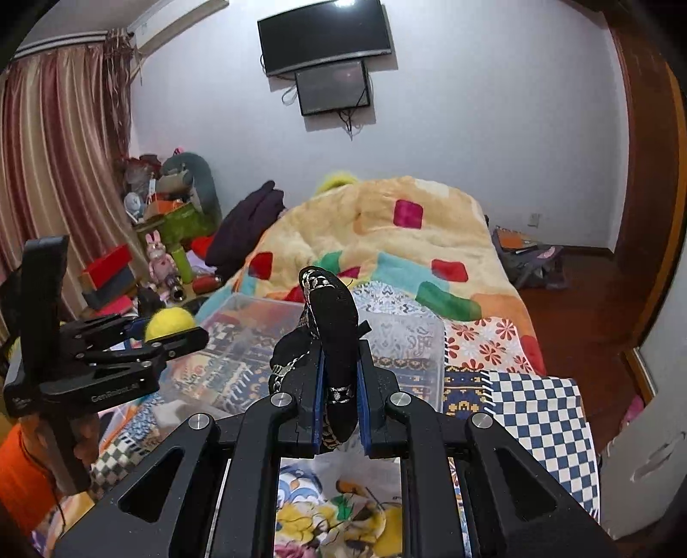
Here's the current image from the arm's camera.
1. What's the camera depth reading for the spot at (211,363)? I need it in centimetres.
I'd estimate 31.7 cm.
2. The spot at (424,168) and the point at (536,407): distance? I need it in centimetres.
approx 146.1 cm
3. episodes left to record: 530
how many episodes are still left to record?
530 episodes
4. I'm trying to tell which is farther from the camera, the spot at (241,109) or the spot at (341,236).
The more distant is the spot at (241,109).
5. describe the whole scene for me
A bedroom seen from behind a black gripper that is holding a dark patterned shoe-like item over a clear plastic bin on a bed. The bed is covered in colorful mixed-pattern bedding, and a second gripper held by a hand with an orange sleeve comes in from the left. Behind it are striped curtains, a pile of assorted items and two dark screens on a pale wall.
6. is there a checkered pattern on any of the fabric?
Yes, on the bedding.
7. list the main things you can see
A black shoe-like item, a clear plastic bin, black grippers, a bed with colorful blankets, striped curtains, two wall-mounted screens and a plush rabbit.
